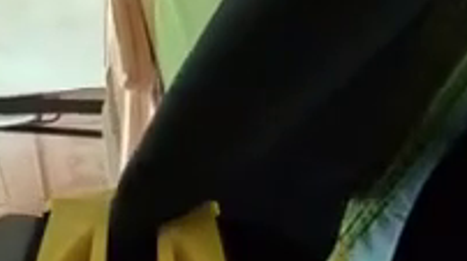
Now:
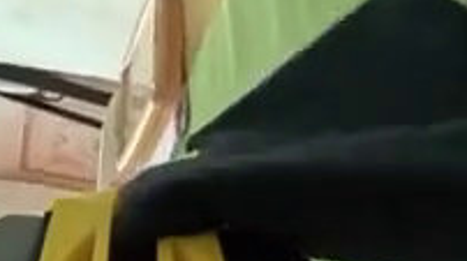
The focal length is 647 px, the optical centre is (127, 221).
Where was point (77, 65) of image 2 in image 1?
[64, 81]
